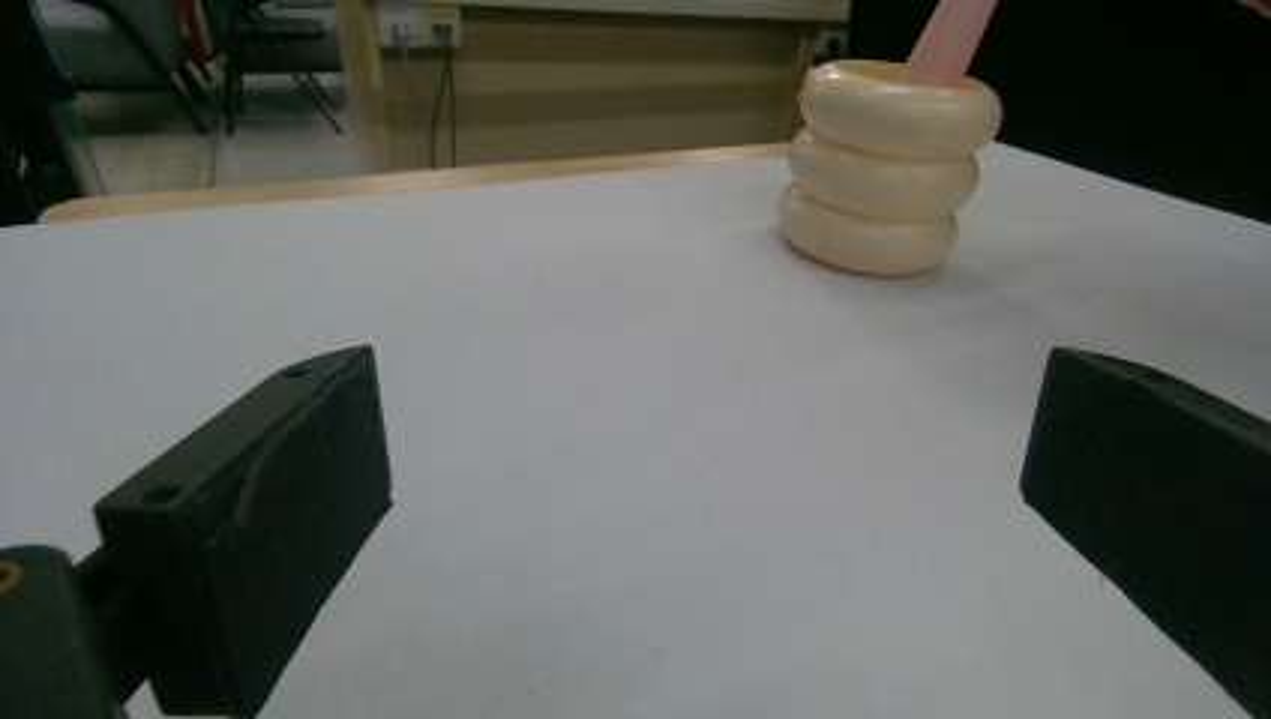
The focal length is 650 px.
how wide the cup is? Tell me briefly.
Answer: The cup has a width of 97 mm.
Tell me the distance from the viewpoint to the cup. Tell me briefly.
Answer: The cup appears at a camera distance of 331 mm.
